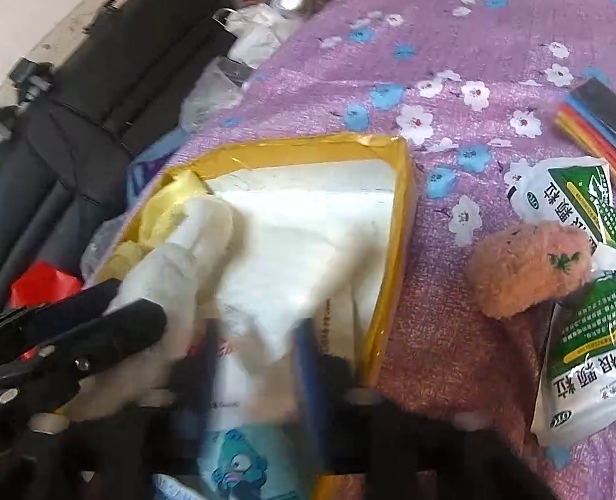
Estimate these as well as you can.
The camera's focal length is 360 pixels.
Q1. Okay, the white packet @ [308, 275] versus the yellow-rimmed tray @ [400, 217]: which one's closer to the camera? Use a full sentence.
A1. Looking at the white packet @ [308, 275] and the yellow-rimmed tray @ [400, 217], the camera sits closer to the yellow-rimmed tray.

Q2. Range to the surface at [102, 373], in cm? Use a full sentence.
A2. The range from the camera to the surface at [102, 373] is 11.5 cm.

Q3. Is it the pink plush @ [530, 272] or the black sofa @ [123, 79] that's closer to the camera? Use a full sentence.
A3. Of the pink plush @ [530, 272] and the black sofa @ [123, 79], the lower depth value goes to the pink plush.

